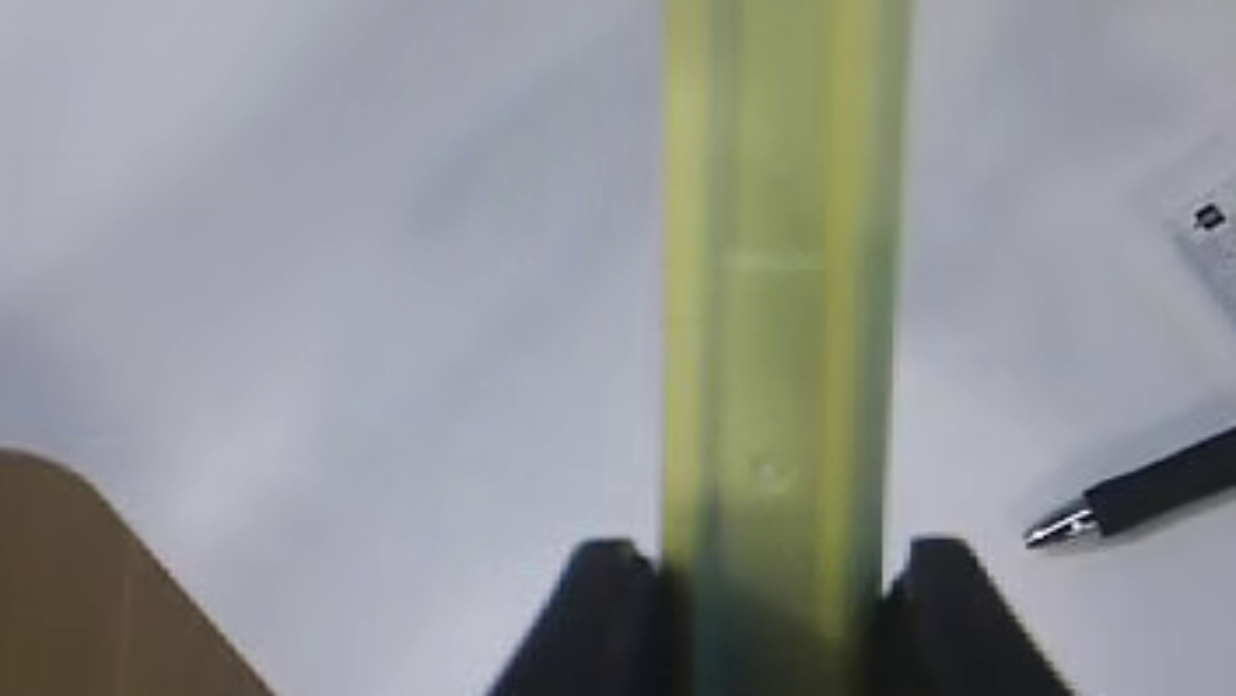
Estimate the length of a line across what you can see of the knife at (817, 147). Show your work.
Physical span ≈ 1.4 cm
Edge pixels: (668, 147), (902, 148)
Apparent span = √((902 − 668)² + (148 − 147)²) = 234 px
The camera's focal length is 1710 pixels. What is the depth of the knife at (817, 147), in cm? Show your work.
Depth = focal length × physical span ÷ apparent span = 1710 × 1.4 ÷ 234 = 10.2 cm
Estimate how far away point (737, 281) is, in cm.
10.1
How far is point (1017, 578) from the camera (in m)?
0.38
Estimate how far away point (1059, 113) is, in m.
0.41
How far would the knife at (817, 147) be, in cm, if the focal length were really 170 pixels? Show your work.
Depth = focal length × physical span ÷ apparent span = 170 × 1.4 ÷ 234 = 1.0 cm
